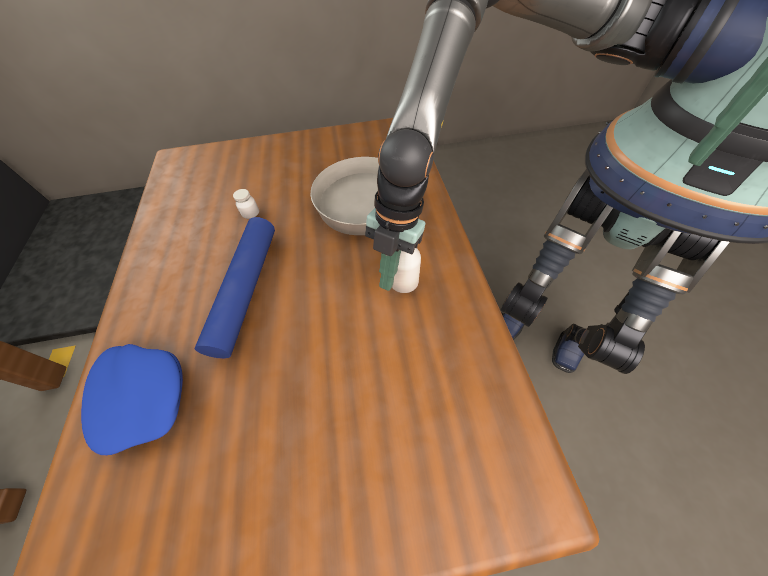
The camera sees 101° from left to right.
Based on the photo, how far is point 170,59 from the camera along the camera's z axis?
5.086 feet

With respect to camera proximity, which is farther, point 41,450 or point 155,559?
point 41,450

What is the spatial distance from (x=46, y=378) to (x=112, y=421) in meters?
1.279

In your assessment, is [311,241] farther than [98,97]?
No

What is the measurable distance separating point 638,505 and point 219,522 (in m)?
1.318

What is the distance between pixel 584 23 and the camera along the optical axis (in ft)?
1.582

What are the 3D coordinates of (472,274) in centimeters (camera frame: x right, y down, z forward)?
(18.5, -2.8, 66.6)

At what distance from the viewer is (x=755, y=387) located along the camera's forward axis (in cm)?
126.8

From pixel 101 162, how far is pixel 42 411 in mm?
1403

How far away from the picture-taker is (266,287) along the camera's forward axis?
2.187 feet

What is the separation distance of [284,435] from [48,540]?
337 millimetres

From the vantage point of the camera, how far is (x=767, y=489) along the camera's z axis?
1.087m

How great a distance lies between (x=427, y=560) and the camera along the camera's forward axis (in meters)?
0.420

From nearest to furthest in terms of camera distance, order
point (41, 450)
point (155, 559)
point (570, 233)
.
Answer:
point (155, 559)
point (570, 233)
point (41, 450)

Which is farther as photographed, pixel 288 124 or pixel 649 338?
pixel 288 124

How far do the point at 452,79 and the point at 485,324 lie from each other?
0.402 meters

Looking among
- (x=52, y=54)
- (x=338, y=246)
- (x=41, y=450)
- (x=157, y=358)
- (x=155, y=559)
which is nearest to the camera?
(x=155, y=559)

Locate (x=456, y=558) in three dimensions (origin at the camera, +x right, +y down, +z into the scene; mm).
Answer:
(95, 356, 420)

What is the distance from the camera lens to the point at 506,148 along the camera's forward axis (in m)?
2.167

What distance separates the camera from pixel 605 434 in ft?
3.923

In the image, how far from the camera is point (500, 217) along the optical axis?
1820mm

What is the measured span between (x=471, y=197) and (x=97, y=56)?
1.986 meters

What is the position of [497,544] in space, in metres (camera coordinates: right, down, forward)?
(0.152, 0.343, 0.427)
